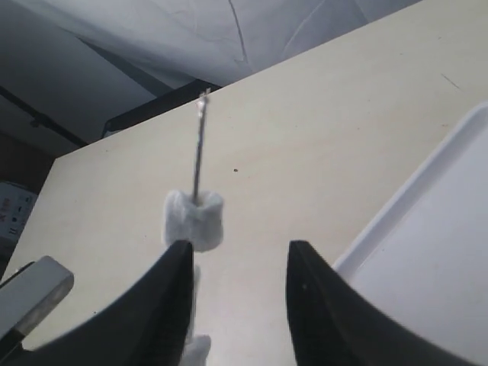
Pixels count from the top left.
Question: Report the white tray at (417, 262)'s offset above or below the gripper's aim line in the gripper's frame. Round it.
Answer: down by 11 cm

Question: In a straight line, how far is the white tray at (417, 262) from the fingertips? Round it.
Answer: roughly 25 cm

